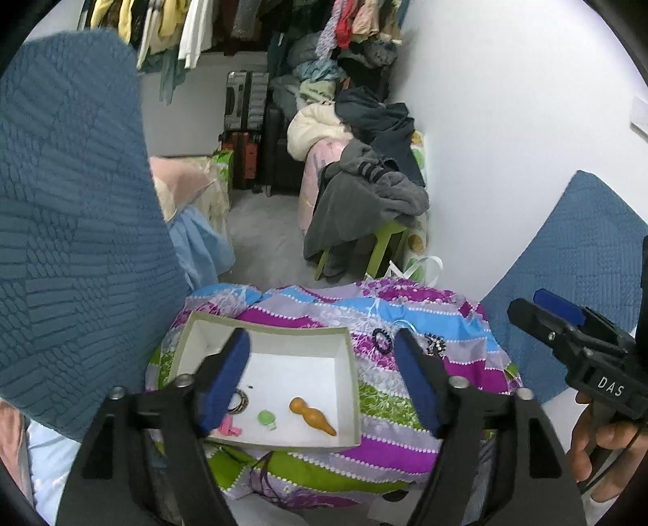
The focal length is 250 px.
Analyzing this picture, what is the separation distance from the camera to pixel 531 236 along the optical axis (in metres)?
0.464

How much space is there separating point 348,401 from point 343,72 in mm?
1555

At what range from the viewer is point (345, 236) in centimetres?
85.2

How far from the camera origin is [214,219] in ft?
2.506

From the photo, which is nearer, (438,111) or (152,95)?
(438,111)

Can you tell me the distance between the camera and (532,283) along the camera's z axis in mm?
428

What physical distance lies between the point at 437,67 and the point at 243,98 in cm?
108.4

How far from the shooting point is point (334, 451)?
27.3 cm

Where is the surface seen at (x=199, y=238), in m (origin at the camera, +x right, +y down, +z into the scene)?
(-0.282, -0.065, 0.529)

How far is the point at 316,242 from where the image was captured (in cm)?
103.0

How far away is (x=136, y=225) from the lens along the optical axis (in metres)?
0.257

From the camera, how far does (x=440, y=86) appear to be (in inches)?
31.08

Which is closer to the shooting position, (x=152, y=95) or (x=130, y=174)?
(x=130, y=174)

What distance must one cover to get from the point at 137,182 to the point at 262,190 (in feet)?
4.856

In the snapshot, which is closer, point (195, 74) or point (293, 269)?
point (293, 269)

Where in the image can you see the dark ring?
(242, 401)

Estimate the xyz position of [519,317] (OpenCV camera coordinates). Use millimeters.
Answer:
(126, 32, 119)

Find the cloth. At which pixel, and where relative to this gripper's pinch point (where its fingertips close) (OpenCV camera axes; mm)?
(405, 445), offset (139, 259, 184)

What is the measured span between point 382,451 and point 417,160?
3.475 ft
